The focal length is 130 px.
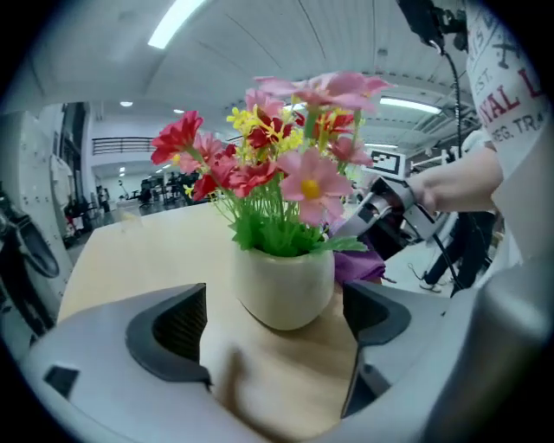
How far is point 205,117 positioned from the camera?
8.076 feet

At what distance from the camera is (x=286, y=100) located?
7.282 feet
